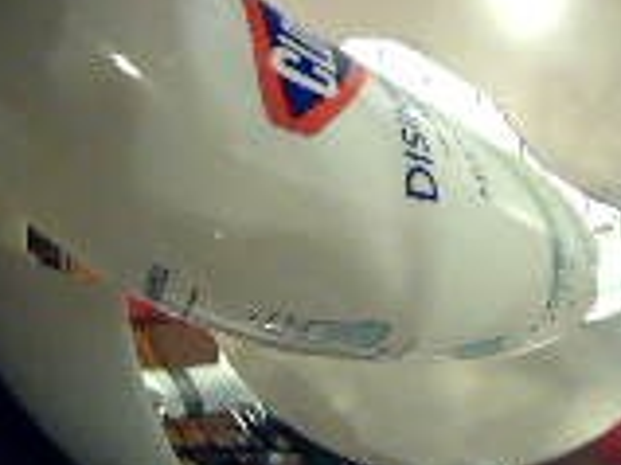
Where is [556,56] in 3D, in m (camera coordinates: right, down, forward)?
(0.236, -0.150, 0.183)

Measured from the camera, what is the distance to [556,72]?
7.36 inches

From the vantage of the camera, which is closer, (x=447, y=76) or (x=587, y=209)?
(x=587, y=209)

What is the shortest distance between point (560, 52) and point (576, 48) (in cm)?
1.8

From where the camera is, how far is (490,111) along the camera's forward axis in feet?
0.739

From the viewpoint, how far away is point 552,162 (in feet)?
0.671

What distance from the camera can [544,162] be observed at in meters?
0.209

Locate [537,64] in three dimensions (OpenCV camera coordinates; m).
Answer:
(0.220, -0.148, 0.200)

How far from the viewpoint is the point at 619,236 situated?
169mm

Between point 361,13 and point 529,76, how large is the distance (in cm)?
29.0

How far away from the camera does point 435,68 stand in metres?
0.252

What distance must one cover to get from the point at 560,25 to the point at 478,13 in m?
0.105

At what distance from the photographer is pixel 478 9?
0.235 meters

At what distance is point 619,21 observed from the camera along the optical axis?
0.126 meters

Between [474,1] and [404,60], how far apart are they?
127 millimetres

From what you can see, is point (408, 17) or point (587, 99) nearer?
point (587, 99)

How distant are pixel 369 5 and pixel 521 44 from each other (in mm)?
260

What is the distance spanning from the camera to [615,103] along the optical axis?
15.4 centimetres

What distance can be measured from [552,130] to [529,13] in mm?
146

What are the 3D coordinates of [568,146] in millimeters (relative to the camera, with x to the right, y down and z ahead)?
(224, -53, 193)

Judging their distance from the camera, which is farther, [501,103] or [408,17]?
[408,17]
